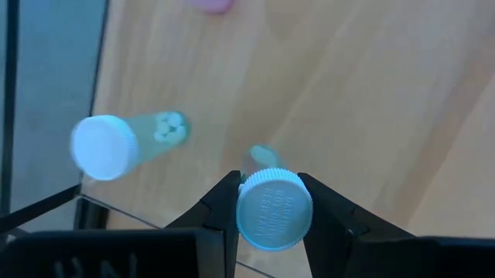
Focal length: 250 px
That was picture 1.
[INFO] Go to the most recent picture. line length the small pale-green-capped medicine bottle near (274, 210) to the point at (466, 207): 6.8 in
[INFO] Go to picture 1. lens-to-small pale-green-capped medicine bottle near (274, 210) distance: 3.2 in
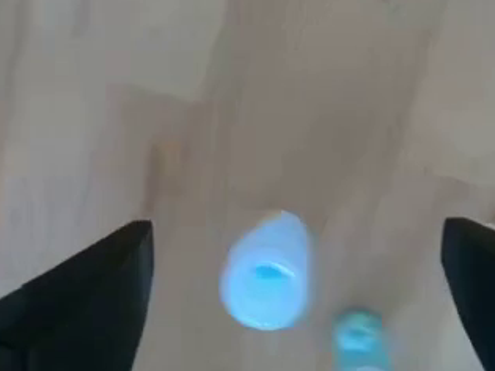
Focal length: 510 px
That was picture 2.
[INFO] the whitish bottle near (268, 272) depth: 7.4 in
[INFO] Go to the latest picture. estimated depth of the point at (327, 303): 10.0 in
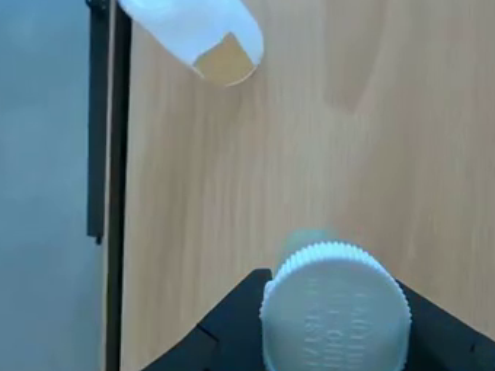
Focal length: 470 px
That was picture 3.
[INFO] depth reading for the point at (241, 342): 2.7 in
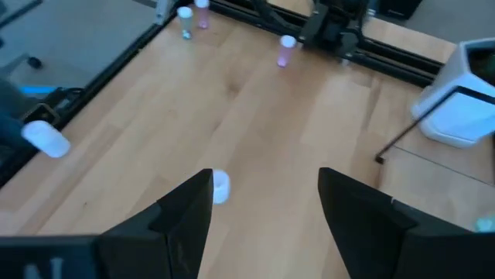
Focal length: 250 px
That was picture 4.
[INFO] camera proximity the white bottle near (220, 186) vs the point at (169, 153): the white bottle near (220, 186)
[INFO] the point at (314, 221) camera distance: 14.8 in
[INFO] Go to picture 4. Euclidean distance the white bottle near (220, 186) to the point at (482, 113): 16.1 in
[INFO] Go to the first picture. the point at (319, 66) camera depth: 5.2 in
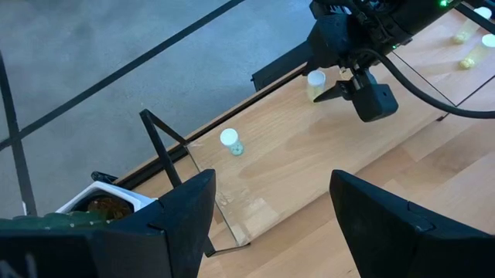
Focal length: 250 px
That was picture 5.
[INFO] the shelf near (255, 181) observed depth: 16.0 in
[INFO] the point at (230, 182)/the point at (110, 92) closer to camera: the point at (230, 182)
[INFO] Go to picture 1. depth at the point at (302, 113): 5.5 in
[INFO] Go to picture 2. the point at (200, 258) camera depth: 10.2 in
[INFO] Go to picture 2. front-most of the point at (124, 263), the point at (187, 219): the point at (124, 263)
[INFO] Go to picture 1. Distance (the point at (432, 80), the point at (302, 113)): 2.6 in
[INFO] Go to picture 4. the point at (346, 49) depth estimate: 21.1 in
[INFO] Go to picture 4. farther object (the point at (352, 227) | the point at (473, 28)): the point at (473, 28)
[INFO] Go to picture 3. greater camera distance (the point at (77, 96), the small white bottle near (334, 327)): the point at (77, 96)
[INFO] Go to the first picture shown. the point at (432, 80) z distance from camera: 4.9 in
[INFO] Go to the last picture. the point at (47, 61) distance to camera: 75.2 in
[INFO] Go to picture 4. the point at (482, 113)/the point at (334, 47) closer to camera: the point at (482, 113)
